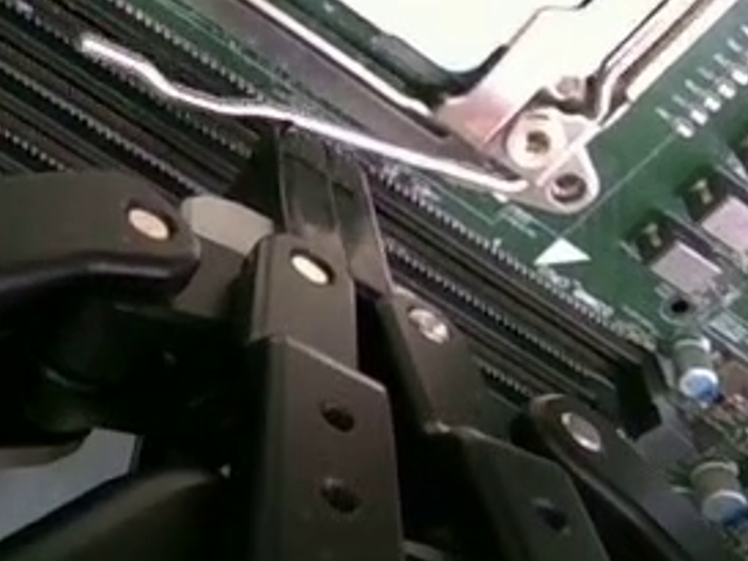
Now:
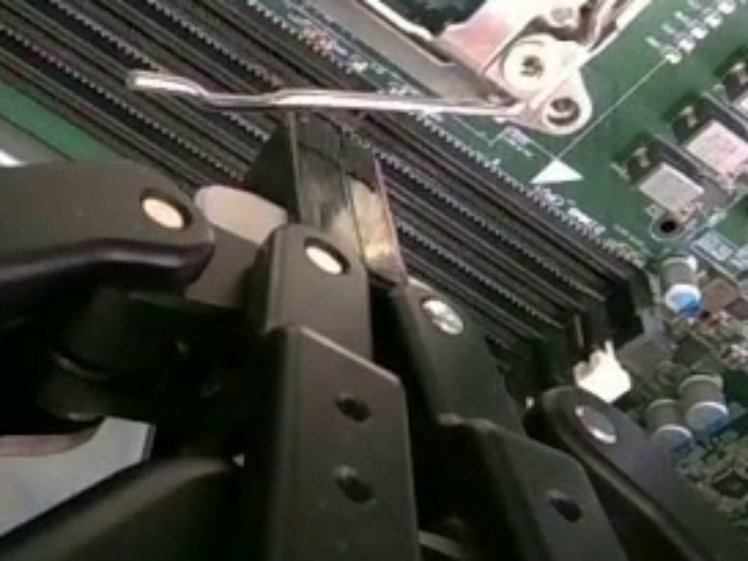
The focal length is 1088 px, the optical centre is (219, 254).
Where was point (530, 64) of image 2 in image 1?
[534, 139]
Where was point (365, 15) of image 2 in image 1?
[356, 89]
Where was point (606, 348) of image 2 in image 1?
hidden
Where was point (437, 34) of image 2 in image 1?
[434, 108]
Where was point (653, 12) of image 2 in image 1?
[664, 82]
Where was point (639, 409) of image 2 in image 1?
hidden
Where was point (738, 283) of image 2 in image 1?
out of view
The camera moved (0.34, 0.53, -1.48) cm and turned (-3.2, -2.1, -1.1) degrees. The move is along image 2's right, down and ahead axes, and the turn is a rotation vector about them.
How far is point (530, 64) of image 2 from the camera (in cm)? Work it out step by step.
Same point in image 1: (534, 139)
Lens distortion: small
With the camera's turn undone = (534, 139) rotated by (3.2, 2.1, 1.1) degrees = (583, 82)
Disparity in x = 583 - 530 = 53 px
Pixels from centre = 583 - 219 = 364 px
Depth = (focal length * move right - pixels from centre * move ahead) / disparity = (1088 * 0.34 - 364 * (-1.48)) / 53 = (369.92 - (-538.72)) / 53 = 908.64 / 53 = 17.1 cm
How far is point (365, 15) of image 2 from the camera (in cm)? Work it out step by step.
Same point in image 1: (356, 89)
Lens distortion: small
With the camera's turn undone = (356, 89) rotated by (3.2, 2.1, 1.1) degrees = (402, 28)
Disparity in x = 402 - 365 = 37 px
Pixels from centre = 402 - 219 = 183 px
Depth = (focal length * move right - pixels from centre * move ahead) / disparity = (1088 * 0.34 - 183 * (-1.48)) / 37 = (369.92 - (-270.84)) / 37 = 640.76 / 37 = 17.3 cm
